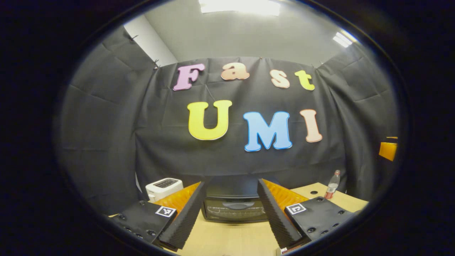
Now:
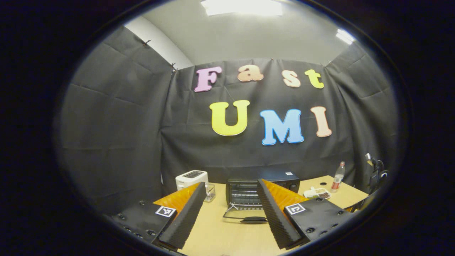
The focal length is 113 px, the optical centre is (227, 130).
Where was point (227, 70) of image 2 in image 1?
[210, 68]
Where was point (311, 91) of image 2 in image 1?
[300, 93]
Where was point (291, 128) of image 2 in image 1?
[278, 132]
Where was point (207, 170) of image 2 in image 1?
[182, 178]
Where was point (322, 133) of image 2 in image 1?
[312, 138]
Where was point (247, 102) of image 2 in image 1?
[229, 103]
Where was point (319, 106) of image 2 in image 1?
[309, 109]
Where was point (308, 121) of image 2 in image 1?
[297, 124]
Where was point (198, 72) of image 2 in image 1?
[179, 69]
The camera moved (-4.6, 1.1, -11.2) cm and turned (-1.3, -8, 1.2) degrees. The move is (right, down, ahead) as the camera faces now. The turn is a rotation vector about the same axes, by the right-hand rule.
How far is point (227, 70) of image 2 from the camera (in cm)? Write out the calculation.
In image 1: (210, 68)
Lens distortion: too large to triangulate
Depth by eye ≈ 113.4 cm
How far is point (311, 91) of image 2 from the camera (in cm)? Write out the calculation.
In image 1: (300, 93)
Lens distortion: too large to triangulate
Depth by eye ≈ 88.6 cm
